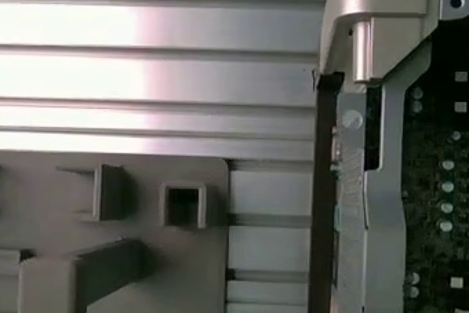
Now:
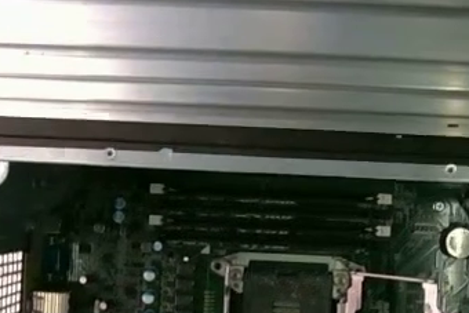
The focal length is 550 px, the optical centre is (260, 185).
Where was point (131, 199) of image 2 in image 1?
[426, 89]
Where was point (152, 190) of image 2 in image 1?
[457, 79]
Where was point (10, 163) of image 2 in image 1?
out of view
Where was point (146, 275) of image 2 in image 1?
[445, 164]
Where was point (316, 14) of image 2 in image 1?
out of view
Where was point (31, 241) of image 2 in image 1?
hidden
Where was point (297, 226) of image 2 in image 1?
out of view
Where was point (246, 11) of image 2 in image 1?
out of view
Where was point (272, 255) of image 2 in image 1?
out of view
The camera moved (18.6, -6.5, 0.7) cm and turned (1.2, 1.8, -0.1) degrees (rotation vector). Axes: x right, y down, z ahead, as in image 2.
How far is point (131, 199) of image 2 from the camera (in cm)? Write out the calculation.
In image 1: (426, 89)
Lens distortion: small
Corrected for the turn = (426, 89) rotated by (-1.2, -1.8, 0.1) degrees = (407, 102)
Disparity in x = 407 - 131 = 276 px
Pixels from centre = 407 - 260 = 147 px
Depth = (focal length · move right - pixels from centre · move ahead) / disparity = (550 · 18.6 - 147 · 0.7) / 276 = (10230 - 102.9) / 276 = 10127.1 / 276 = 36.7 cm
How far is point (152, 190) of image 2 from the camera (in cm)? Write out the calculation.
In image 1: (457, 79)
Lens distortion: small
Corrected for the turn = (457, 79) rotated by (-1.2, -1.8, 0.1) degrees = (437, 92)
Disparity in x = 437 - 152 = 285 px
Pixels from centre = 437 - 260 = 177 px
Depth = (focal length · move right - pixels from centre · move ahead) / disparity = (550 · 18.6 - 177 · 0.7) / 285 = (10230 - 123.9) / 285 = 10106.1 / 285 = 35.5 cm
